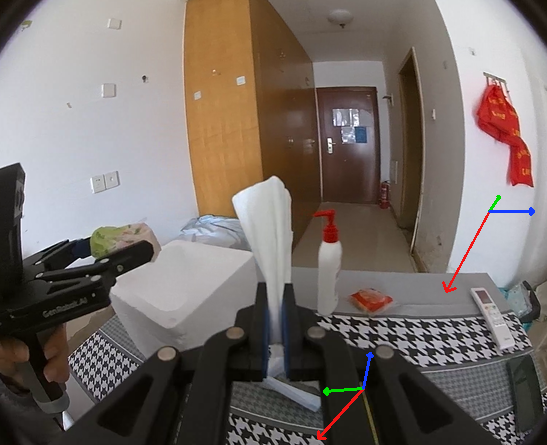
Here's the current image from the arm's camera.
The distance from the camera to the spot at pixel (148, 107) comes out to 113.4 centimeters.
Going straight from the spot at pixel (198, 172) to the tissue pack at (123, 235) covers 154.6 centimeters.
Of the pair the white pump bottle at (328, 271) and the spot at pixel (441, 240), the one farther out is the spot at pixel (441, 240).
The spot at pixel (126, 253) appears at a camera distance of 14.1 centimeters.
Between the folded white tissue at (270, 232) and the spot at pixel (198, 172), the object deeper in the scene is the spot at pixel (198, 172).
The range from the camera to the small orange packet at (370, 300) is 38.6 centimeters.
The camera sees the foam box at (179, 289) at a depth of 37.8 centimeters.
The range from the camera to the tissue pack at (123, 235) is 17.4 centimeters.
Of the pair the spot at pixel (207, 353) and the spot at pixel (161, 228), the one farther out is the spot at pixel (161, 228).
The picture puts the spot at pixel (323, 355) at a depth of 6.4 centimeters.
